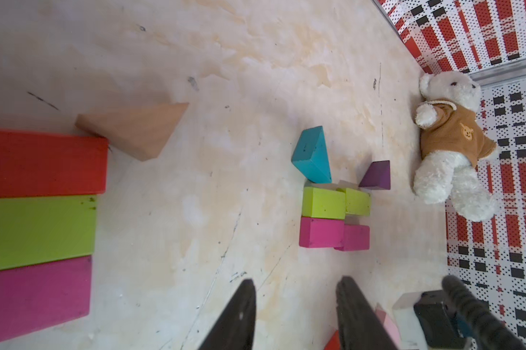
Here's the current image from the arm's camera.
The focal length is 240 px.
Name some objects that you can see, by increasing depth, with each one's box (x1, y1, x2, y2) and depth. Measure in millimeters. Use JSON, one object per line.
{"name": "wooden triangular block", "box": [76, 103, 189, 161], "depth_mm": 138}
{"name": "blue block", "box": [292, 126, 332, 183], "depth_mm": 242}
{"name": "pink block", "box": [299, 217, 345, 248], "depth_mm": 252}
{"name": "lime green block", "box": [302, 187, 345, 219], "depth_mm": 260}
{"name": "pink block", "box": [335, 224, 370, 251], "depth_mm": 304}
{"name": "lime green block", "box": [337, 188, 371, 216], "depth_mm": 315}
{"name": "purple block", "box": [359, 161, 391, 190], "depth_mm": 345}
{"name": "white teddy bear", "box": [414, 71, 499, 222], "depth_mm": 488}

